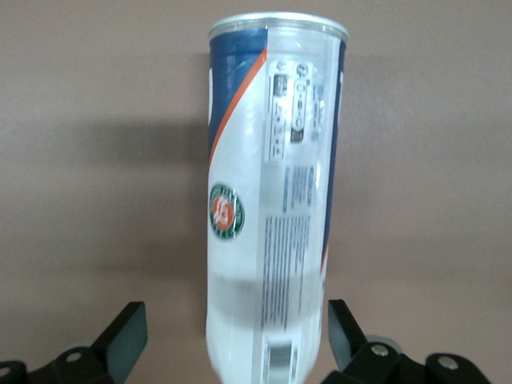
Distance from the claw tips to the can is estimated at 6.0cm.
